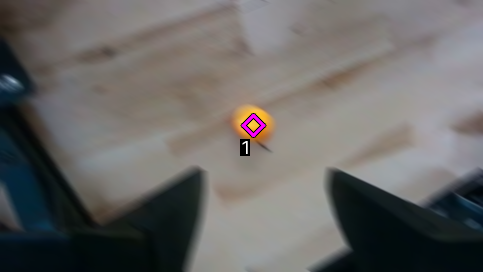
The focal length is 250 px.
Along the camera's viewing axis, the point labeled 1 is 21 centimeters out.
